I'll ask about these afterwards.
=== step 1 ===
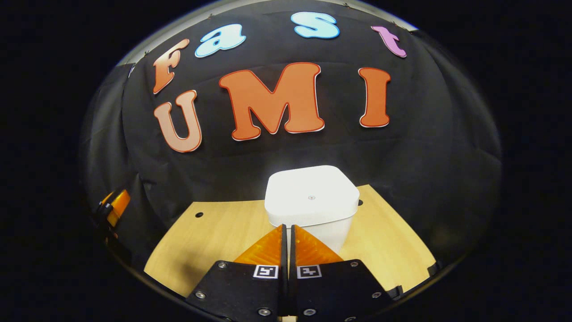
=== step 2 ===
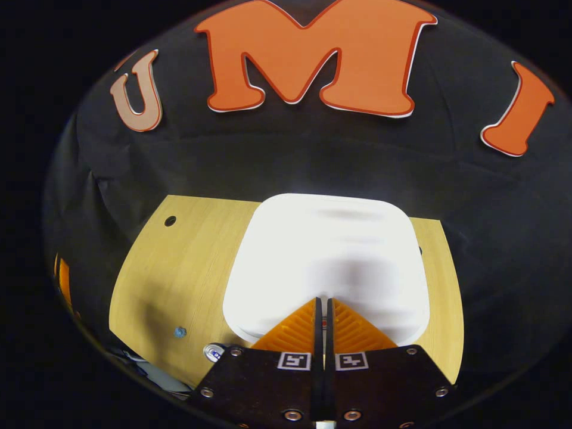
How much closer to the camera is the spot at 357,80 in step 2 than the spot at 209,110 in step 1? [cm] 25.3 cm.
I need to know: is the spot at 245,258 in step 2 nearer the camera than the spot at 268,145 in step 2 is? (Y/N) Y.
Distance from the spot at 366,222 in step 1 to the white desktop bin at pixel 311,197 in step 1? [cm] 38.7 cm.
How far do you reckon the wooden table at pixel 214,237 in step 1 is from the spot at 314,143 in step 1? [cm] 62.6 cm.
